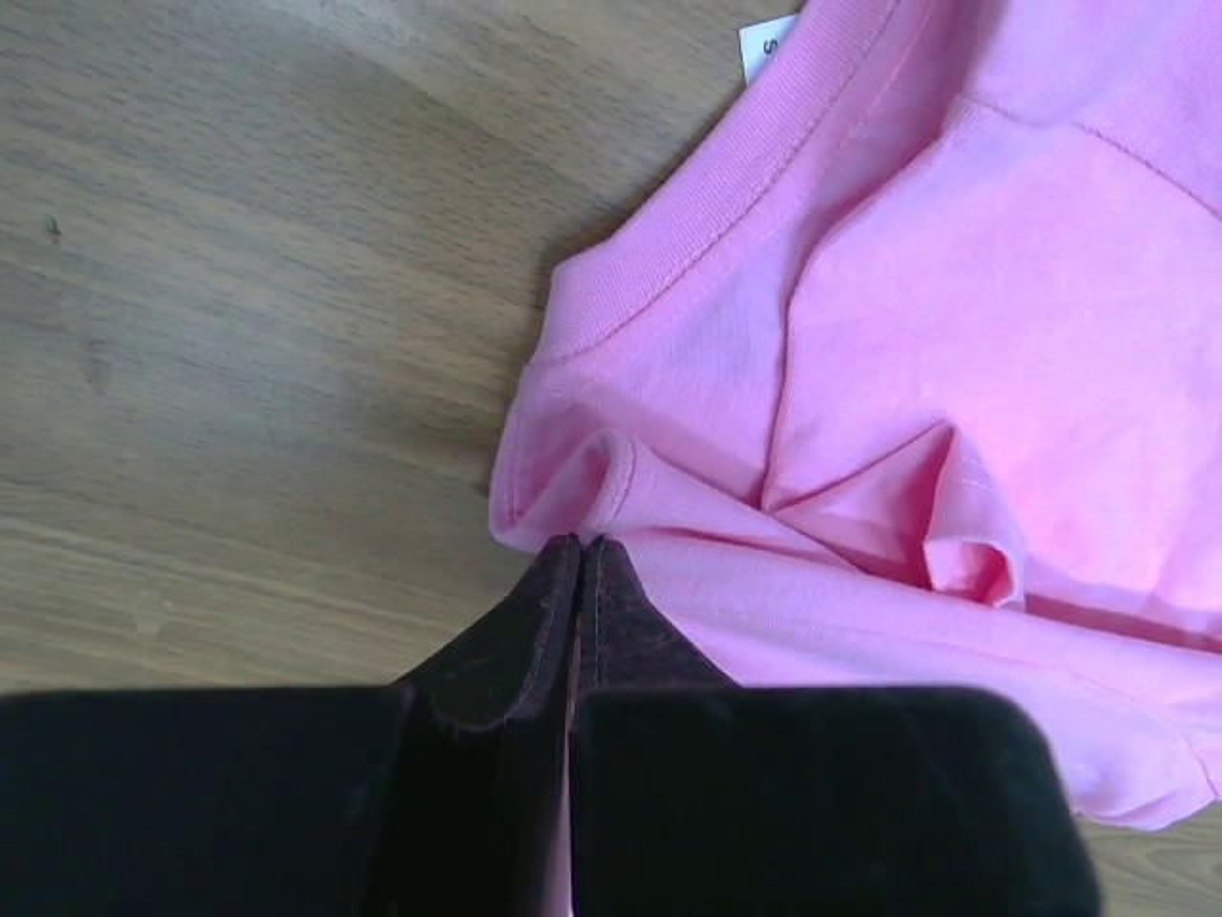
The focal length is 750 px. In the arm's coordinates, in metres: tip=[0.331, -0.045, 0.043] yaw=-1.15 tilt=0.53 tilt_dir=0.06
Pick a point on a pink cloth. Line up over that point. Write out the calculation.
Pink cloth: at (881, 390)
Going straight down, the gripper lands at: (576, 521)
Offset right in the picture: about 0.072 m
Offset up in the picture: about 0.022 m
Picture right, in the arm's axes = (cos(yaw), sin(yaw)) = (cos(-1.15), sin(-1.15)) = (0.408, -0.913)
Picture up, in the arm's axes = (-sin(yaw), cos(yaw)) = (0.913, 0.408)
Move = offset right * picture right + offset up * picture up = 0.072 * (0.408, -0.913) + 0.022 * (0.913, 0.408) = (0.049, -0.057) m
Goal = tip + move = (0.331, -0.045) + (0.049, -0.057) = (0.380, -0.102) m
Length of the move = sqrt(0.049^2 + (-0.057)^2) = 0.075 m
Lined up before moving (within 0.02 m)? 0.075 >= 0.02, so no
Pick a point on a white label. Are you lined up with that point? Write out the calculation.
White label: at (757, 39)
Going straight down, the gripper lands at: (576, 521)
Offset right in the picture: about 0.040 m
Offset up in the picture: about 0.094 m
Picture right, in the arm's axes = (cos(yaw), sin(yaw)) = (cos(-1.15), sin(-1.15)) = (0.408, -0.913)
Picture up, in the arm's axes = (-sin(yaw), cos(yaw)) = (0.913, 0.408)
Move = offset right * picture right + offset up * picture up = 0.040 * (0.408, -0.913) + 0.094 * (0.913, 0.408) = (0.102, 0.002) m
Goal = tip + move = (0.331, -0.045) + (0.102, 0.002) = (0.433, -0.043) m
Length of the move = sqrt(0.102^2 + 0.002^2) = 0.102 m
Lined up (within 0.02 m)? 0.102 >= 0.02, so no
